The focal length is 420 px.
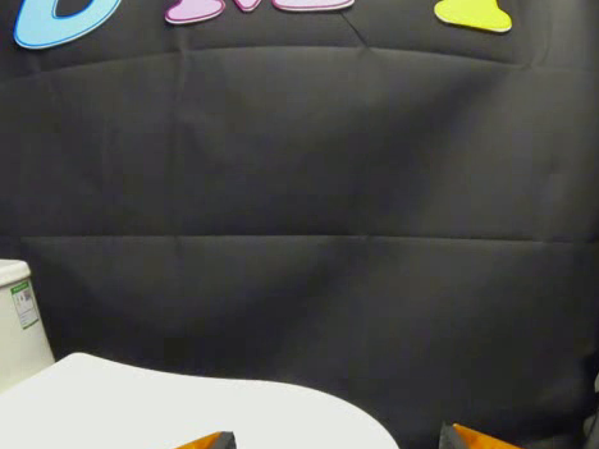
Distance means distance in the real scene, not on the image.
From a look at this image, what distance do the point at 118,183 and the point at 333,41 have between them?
1.591 ft

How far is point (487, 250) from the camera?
704mm

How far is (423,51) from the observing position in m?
0.698

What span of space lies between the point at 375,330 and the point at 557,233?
41.2cm

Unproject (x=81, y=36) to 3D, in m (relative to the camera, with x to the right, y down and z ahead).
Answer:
(-0.463, -0.460, 0.711)

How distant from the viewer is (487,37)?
689 mm

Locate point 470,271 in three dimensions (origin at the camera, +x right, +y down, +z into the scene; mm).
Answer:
(307, 94, 708)

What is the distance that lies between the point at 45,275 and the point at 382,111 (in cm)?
72.2

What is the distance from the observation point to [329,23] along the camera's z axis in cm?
69.9

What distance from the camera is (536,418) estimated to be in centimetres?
73.4

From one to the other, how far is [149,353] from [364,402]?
16.64 inches

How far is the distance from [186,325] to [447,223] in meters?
0.511

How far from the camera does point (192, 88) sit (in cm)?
71.3

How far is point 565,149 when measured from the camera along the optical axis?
68.6cm

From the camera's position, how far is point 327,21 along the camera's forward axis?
0.699m

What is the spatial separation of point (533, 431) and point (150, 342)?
33.89 inches

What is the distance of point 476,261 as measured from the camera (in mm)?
706

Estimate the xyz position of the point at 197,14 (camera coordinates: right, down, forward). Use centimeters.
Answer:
(-20.6, -47.2, 70.8)
